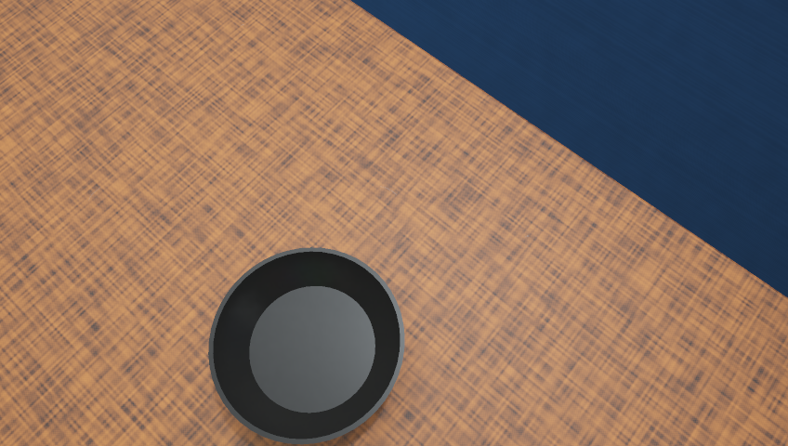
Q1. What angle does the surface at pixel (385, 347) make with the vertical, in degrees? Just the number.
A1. 37

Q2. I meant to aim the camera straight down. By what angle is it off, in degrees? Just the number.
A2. 22

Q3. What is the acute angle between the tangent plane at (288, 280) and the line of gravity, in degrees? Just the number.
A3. 37

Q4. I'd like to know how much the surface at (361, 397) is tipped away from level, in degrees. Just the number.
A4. 53

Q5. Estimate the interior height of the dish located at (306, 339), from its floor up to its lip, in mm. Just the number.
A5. 16

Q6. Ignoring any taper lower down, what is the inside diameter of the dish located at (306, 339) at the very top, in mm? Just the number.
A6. 77

